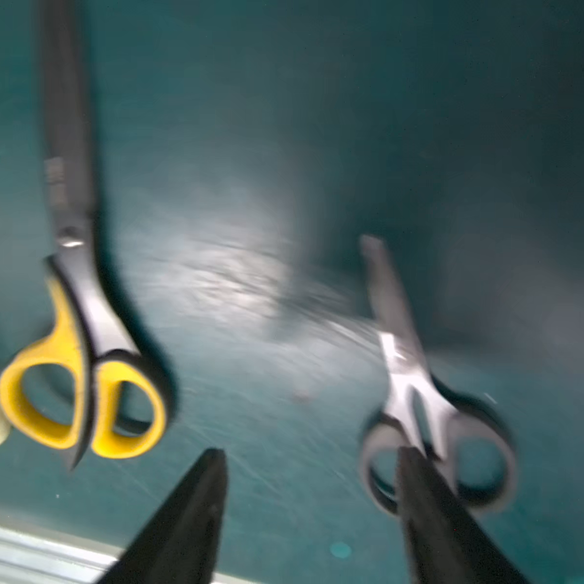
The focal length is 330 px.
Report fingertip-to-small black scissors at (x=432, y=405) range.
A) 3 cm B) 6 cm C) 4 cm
B
